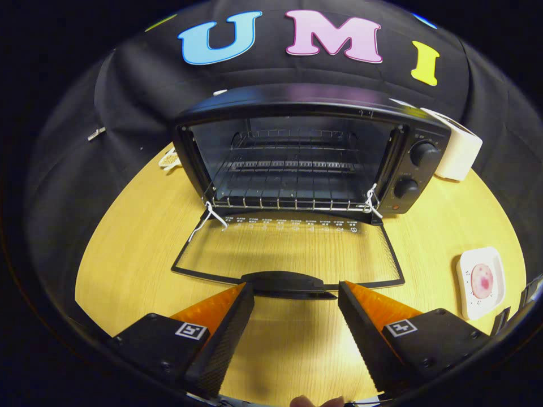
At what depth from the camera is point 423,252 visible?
20.9cm

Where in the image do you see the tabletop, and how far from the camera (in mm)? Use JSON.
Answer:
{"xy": [145, 226], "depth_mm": 331}

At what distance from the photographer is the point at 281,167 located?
1.164 feet

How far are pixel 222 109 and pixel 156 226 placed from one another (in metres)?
0.292

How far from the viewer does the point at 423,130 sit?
0.458 feet

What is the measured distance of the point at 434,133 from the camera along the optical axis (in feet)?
0.446

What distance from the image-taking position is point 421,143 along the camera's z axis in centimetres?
15.2

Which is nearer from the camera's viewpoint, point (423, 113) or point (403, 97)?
point (423, 113)

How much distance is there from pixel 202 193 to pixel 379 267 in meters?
0.290

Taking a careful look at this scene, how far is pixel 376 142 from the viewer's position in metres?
0.216

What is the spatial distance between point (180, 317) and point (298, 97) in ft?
0.798

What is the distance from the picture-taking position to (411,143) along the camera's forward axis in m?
0.156

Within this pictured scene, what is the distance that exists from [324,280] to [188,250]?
0.220 meters

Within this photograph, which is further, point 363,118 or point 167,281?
point 167,281

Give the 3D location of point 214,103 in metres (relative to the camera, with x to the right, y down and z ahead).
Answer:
(-0.073, -0.136, 0.185)

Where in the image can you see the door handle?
(287, 281)

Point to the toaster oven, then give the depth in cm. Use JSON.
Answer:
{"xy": [417, 130], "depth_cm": 14.3}

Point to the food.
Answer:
(482, 280)

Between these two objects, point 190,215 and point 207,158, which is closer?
point 207,158

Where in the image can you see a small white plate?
(468,305)

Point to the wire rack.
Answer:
(287, 192)

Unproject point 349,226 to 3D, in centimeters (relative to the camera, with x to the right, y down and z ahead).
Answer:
(12.1, 4.2, 27.0)

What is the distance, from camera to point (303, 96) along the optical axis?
0.572ft
